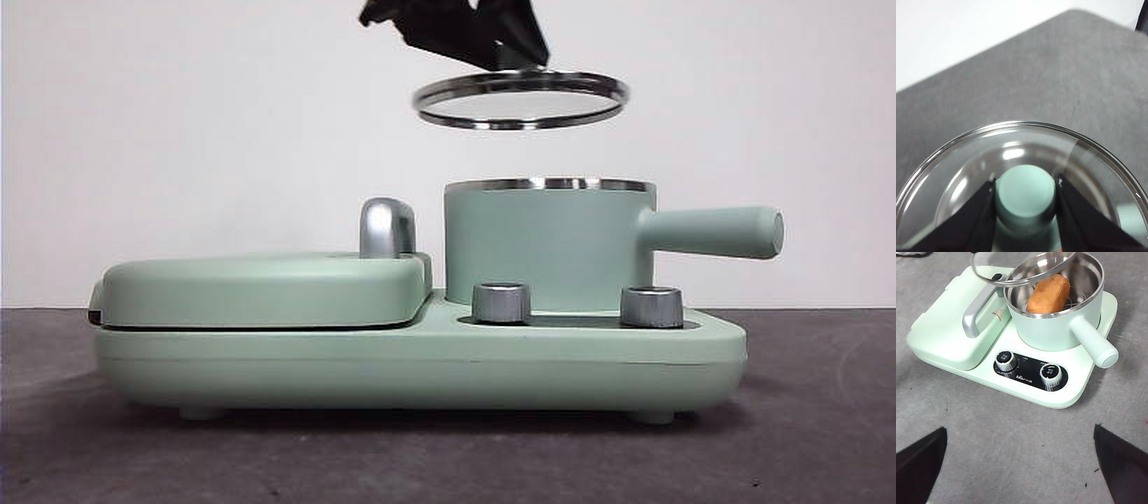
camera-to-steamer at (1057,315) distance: 33.6cm
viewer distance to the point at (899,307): 68.8cm
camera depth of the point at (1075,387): 36.2cm
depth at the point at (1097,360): 30.4cm
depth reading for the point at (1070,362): 38.8cm
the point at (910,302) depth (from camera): 69.2cm
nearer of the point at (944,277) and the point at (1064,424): the point at (1064,424)
